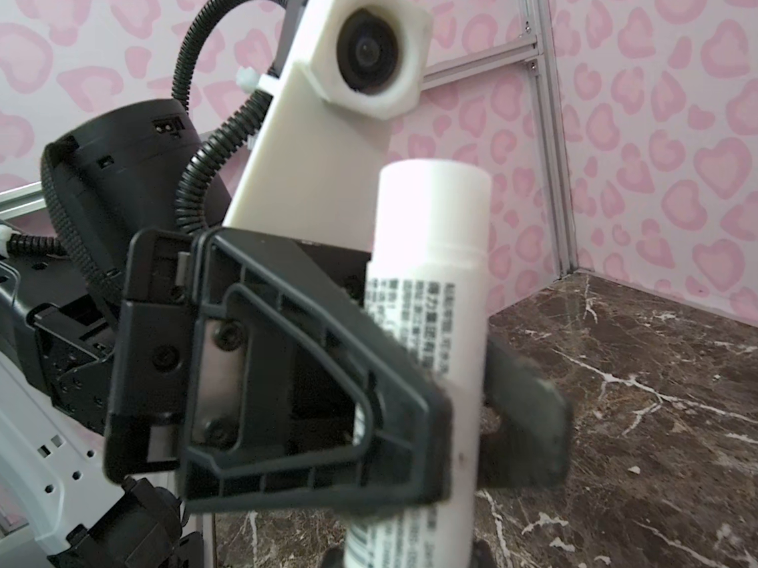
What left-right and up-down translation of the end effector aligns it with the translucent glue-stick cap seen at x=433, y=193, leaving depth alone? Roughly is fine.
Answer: right: 1 centimetre, then up: 6 centimetres
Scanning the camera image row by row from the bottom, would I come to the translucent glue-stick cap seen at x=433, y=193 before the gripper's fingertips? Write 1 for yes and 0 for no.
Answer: 0
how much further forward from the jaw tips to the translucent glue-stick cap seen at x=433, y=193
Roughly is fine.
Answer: 2 centimetres
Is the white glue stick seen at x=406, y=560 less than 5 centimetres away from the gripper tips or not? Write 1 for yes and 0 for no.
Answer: 1
